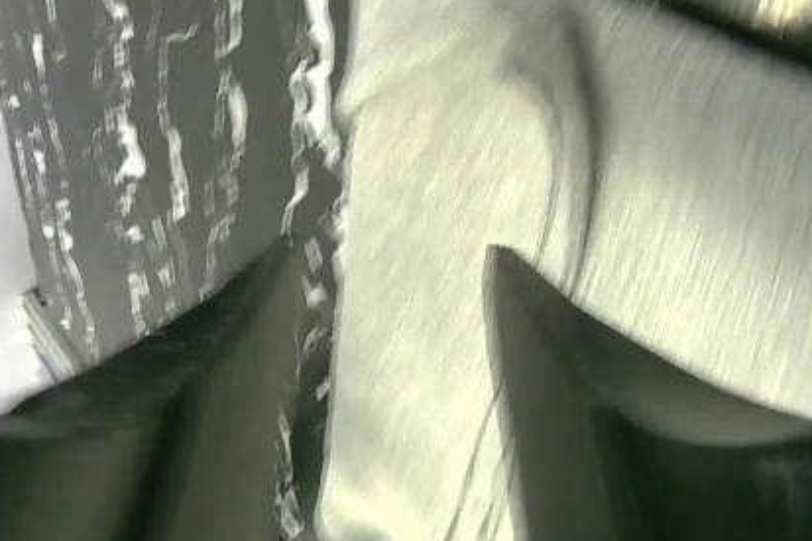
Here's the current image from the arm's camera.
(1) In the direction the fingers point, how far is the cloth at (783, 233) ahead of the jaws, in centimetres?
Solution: 0.6 cm.
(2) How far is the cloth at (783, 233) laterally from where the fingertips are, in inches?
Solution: 3.2 in right.
